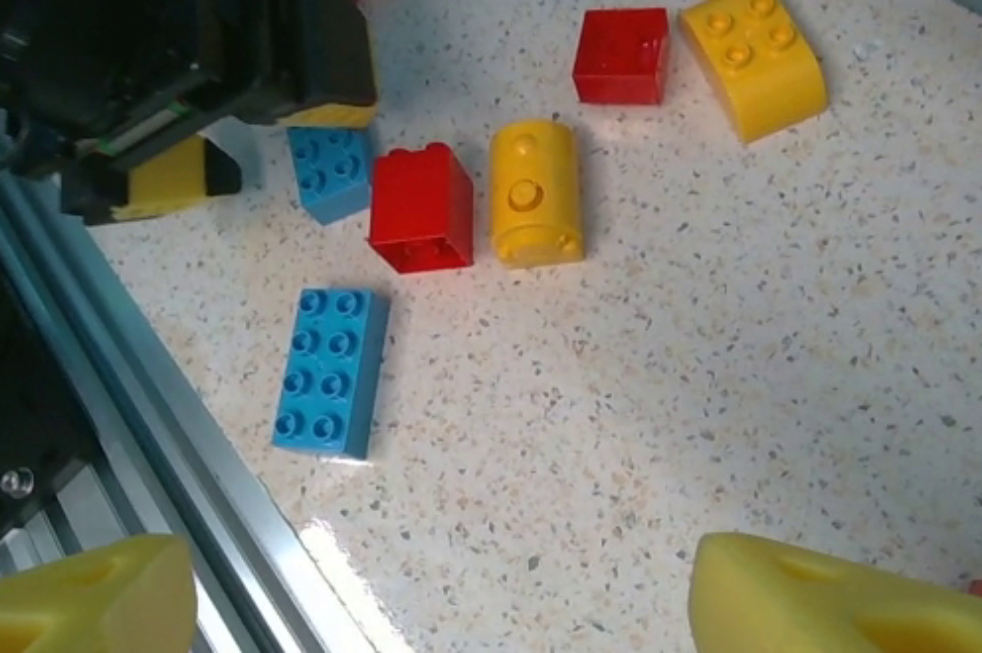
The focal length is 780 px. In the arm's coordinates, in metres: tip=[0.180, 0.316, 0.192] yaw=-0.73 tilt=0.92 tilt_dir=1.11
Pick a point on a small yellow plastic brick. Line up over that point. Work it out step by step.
Small yellow plastic brick: at (757, 60)
Going straight down, the gripper lands at: (625, 604)
Error right in the image ≈ 0.069 m
Error up in the image ≈ 0.180 m
Image right, in the arm's axes = (cos(yaw), sin(yaw)) = (cos(-0.73), sin(-0.73)) = (0.745, -0.667)
Image up, in the arm's axes = (-sin(yaw), cos(yaw)) = (0.667, 0.745)
Move = error right × image right + error up × image up = 0.069 × (0.745, -0.667) + 0.180 × (0.667, 0.745) = (0.171, 0.088) m
Goal = tip + move = (0.180, 0.316) + (0.171, 0.088) = (0.351, 0.404) m
Distance to move = √(0.171² + 0.088²) = 0.192 m
Lined up already (within 0.02 m)? 0.192 ≥ 0.02, so no
